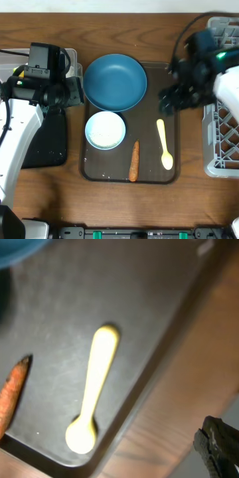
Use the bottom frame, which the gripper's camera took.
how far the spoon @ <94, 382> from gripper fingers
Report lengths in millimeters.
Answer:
127 mm.
